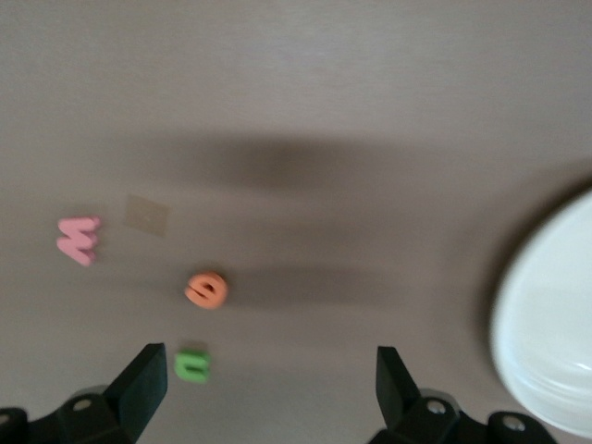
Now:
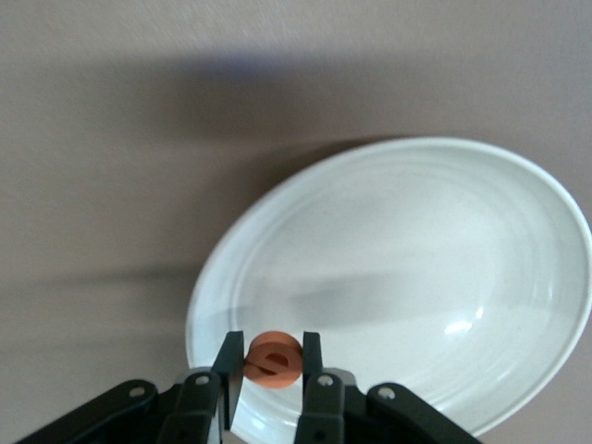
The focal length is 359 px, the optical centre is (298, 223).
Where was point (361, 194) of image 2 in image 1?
out of view
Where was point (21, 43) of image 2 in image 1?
[465, 60]
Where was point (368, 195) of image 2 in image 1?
out of view
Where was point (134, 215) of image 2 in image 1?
[478, 184]
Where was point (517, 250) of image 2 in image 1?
out of view
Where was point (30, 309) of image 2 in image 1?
[372, 242]
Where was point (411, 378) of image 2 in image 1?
out of view
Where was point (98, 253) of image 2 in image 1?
[440, 208]
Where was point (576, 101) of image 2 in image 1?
out of view
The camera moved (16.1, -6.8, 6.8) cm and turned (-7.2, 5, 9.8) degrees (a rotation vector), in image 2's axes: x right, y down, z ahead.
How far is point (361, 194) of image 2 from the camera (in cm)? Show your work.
Same point in image 1: out of view, so can't triangulate
Depth ≈ 16.0 cm
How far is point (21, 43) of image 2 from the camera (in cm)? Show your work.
Same point in image 1: (465, 60)
Lens distortion: small
With the camera's turn undone = (465, 60) rotated by (7.2, -5, -9.8) degrees = (404, -16)
Shift in x = 404 - 21 = 383 px
Pixels from centre = 404 - 298 = 106 px
Depth = (focal length × move right - pixels from centre × move ahead) / shift = (359 × 16.1 - 106 × 6.8) / 383 = (5779.9 - 720.8) / 383 = 5059.1 / 383 = 13.2 cm
